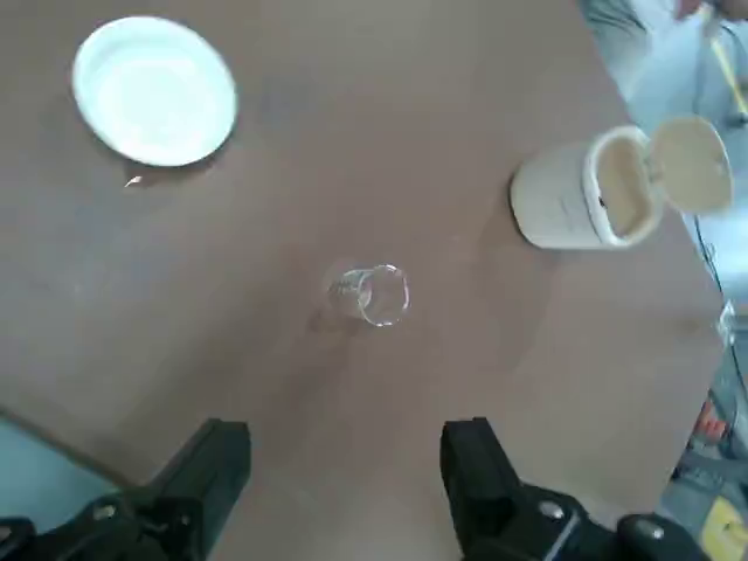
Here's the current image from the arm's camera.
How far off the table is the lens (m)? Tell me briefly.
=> The lens's height over the table is 0.456 m.
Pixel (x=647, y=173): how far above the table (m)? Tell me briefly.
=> Relative to the table, the height of pixel (x=647, y=173) is 0.128 m.
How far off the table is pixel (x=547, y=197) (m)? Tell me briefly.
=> Pixel (x=547, y=197) is 0.071 m above the table.
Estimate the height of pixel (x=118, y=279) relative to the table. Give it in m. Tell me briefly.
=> Measured up from the table, pixel (x=118, y=279) is at 0.000 m.
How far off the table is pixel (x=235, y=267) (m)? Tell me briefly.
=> Pixel (x=235, y=267) is 0.000 m above the table.
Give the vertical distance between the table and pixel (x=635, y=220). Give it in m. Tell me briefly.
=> Measured up from the table, pixel (x=635, y=220) is at 0.119 m.
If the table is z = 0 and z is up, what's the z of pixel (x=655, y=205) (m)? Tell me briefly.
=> Measured up from the table, pixel (x=655, y=205) is at 0.132 m.
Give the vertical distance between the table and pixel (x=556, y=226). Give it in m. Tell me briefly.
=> Relative to the table, the height of pixel (x=556, y=226) is 0.072 m.
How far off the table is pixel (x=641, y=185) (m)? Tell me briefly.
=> Pixel (x=641, y=185) is 0.122 m above the table.
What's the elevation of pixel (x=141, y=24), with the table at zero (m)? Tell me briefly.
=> Relative to the table, the height of pixel (x=141, y=24) is 0.043 m.
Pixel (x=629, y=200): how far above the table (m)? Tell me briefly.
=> Pixel (x=629, y=200) is 0.112 m above the table.
